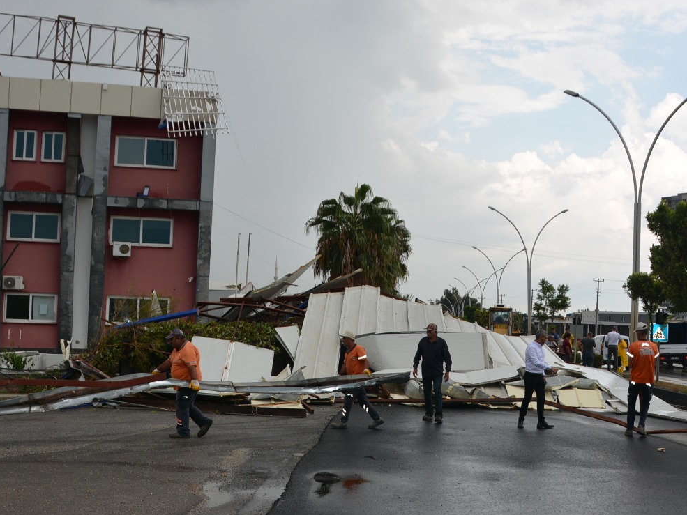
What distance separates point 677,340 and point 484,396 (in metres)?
34.0

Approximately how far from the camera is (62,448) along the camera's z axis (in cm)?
1127

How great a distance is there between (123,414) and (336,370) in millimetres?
5698

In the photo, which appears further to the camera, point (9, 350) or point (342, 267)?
point (342, 267)

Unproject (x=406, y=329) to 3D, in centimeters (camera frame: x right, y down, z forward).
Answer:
(176, 200, 2328)

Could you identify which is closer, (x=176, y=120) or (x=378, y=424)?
(x=378, y=424)

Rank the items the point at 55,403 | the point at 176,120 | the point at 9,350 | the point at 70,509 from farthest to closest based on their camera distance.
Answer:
the point at 176,120 → the point at 9,350 → the point at 55,403 → the point at 70,509

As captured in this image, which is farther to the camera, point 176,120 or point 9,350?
point 176,120

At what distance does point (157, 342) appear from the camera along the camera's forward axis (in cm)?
2055

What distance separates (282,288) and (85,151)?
9.46 meters

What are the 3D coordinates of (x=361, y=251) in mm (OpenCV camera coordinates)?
(788, -262, 36651)

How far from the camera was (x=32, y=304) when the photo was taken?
30930 mm

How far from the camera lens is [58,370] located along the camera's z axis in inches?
835

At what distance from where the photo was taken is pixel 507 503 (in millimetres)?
7812

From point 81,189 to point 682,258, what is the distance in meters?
20.5

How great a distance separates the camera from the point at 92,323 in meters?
30.5

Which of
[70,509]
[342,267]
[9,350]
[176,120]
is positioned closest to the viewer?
[70,509]

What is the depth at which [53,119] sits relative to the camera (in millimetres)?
31623

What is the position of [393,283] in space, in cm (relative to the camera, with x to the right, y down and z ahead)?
(232, 120, 3893)

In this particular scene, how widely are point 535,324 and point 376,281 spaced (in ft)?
151

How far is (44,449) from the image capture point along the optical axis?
11.2 metres

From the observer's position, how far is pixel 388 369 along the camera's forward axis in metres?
19.8

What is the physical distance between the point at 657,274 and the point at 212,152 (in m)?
16.1
